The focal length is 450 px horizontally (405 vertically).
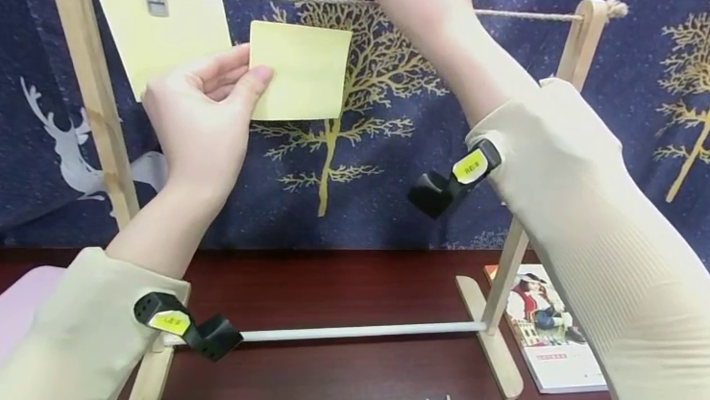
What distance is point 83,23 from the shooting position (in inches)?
12.79

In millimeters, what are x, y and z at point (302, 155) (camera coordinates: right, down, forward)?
(-72, -69, 640)

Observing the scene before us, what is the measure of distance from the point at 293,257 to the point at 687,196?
64.8cm

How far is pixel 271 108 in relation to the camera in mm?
354

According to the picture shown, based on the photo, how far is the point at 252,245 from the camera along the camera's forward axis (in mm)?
726

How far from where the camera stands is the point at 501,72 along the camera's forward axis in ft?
0.81

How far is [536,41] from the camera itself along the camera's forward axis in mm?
534

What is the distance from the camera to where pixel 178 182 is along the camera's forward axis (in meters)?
0.29

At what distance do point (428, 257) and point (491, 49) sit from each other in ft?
1.75

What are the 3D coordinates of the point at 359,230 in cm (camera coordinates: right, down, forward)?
(0.9, 5.5, 72.2)

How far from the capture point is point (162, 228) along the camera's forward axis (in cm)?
29.0

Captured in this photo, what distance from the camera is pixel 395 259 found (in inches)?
29.46

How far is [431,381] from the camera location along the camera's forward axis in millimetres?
534

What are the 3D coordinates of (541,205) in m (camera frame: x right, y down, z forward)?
(0.102, 0.003, 0.242)

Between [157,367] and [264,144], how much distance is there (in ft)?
1.09
